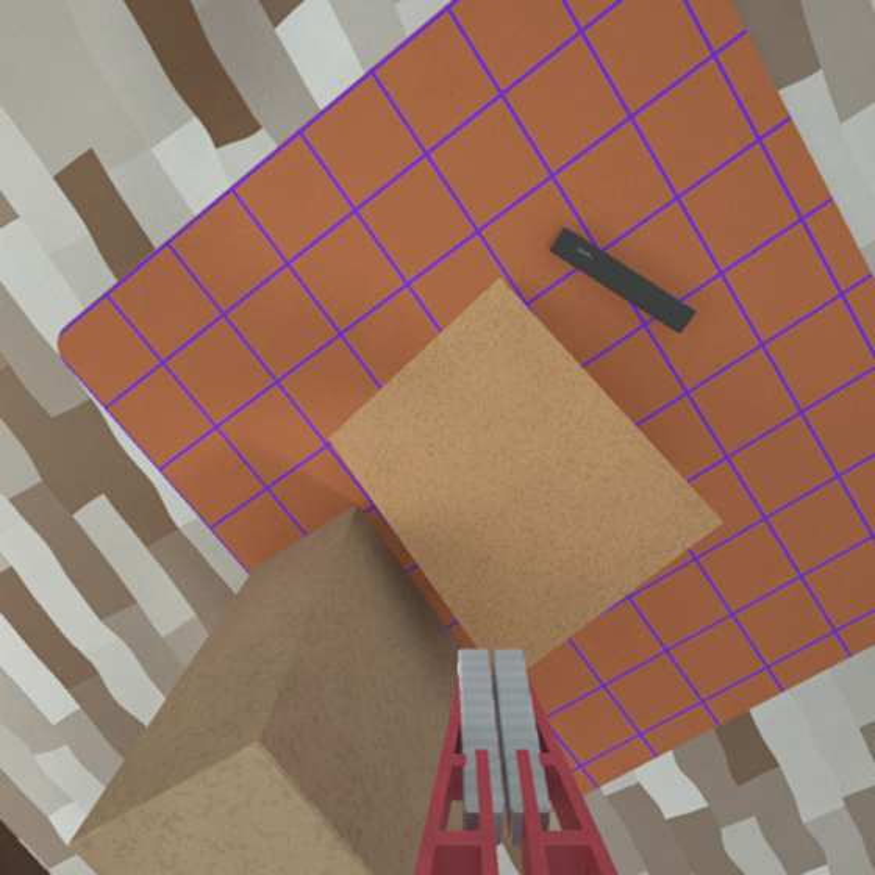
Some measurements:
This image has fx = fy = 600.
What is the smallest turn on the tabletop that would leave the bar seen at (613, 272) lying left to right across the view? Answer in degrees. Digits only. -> 31
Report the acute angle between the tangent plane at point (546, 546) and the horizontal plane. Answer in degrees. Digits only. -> 28
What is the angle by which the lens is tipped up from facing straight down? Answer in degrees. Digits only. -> 16
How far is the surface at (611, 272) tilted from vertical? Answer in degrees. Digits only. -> 90
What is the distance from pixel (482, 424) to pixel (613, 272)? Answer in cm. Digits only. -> 8.1
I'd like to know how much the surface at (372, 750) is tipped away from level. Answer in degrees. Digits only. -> 90
